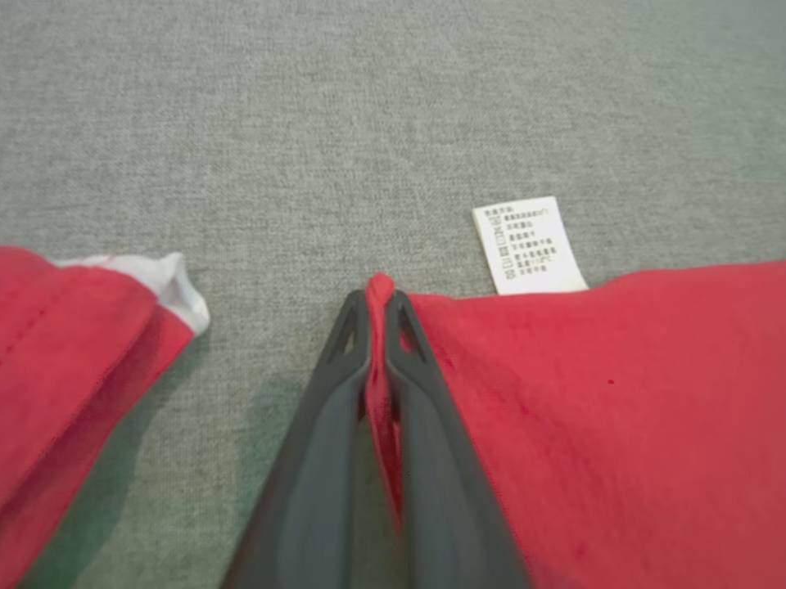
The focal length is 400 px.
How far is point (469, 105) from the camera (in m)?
0.14
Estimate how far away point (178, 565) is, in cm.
7.9
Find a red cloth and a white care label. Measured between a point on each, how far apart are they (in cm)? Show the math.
Red cloth: at (660, 426), depth ≈ 9.9 cm
White care label: at (529, 246), depth ≈ 11.7 cm
Difference across the image ≈ 5.4 cm
Depth difference = 11.7 - 9.9 = 1.8 cm
Total distance = √(difference across the image² + depth difference²) = √(5.4² + 1.8²) = 5.7 cm
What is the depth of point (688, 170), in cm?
14.0
